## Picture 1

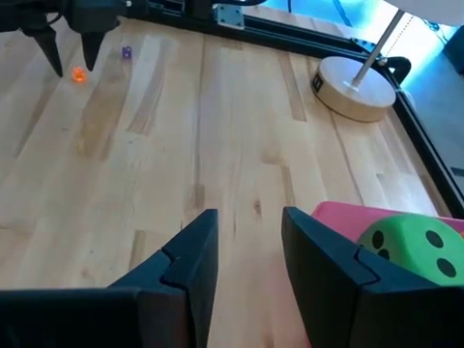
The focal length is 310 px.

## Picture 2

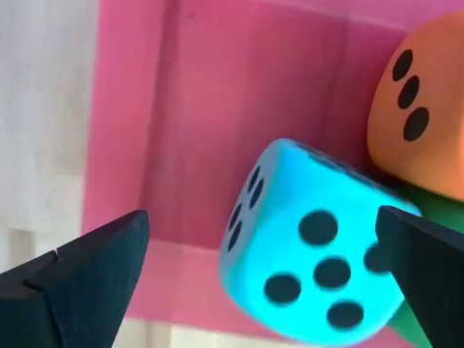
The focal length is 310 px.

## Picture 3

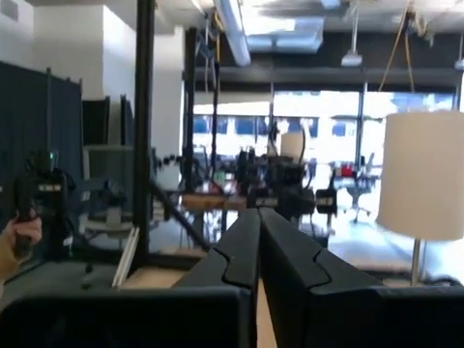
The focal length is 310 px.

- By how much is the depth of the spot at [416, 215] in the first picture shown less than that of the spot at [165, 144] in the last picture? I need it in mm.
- 2916 millimetres.
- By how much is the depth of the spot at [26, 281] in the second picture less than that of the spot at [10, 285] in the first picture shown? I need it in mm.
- 185 millimetres.
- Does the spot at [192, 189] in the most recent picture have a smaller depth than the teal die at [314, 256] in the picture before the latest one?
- No.
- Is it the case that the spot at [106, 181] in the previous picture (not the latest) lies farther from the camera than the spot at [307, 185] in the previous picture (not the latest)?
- Yes.
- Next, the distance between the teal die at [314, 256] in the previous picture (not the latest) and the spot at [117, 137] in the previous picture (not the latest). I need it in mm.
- 144 millimetres.
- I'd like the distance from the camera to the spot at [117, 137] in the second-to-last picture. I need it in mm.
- 207 millimetres.
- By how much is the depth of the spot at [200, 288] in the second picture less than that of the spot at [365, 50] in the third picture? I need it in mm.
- 4116 millimetres.
